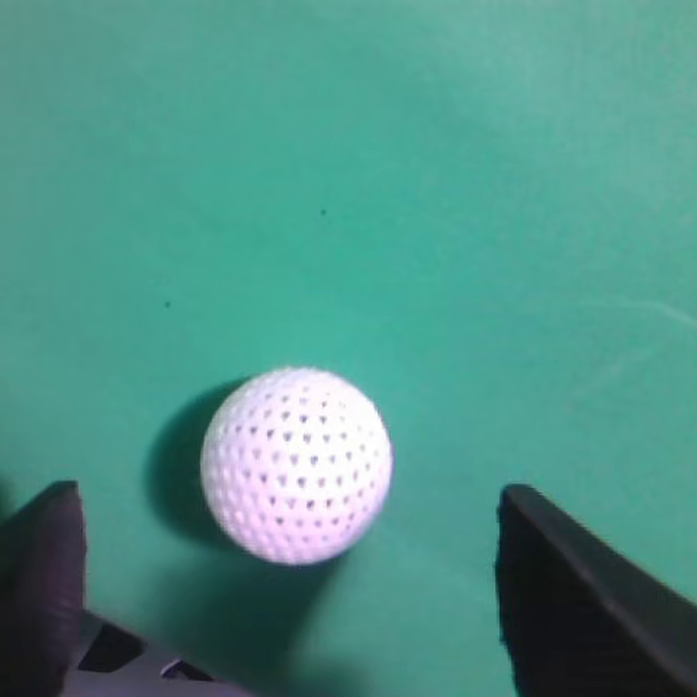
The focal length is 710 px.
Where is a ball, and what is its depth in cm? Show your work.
Pixel: (296, 463)
Endpoints: (238, 545), (352, 386)
Apparent span = √((352 − 238)² + (545 − 386)²) = 196 px
Real span ≈ 3.9 cm
Depth = focal length × real span / apparent span = 710 × 3.9 / 196 = 14.1 cm
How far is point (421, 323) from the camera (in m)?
0.160
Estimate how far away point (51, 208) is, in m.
0.166
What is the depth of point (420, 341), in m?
0.161
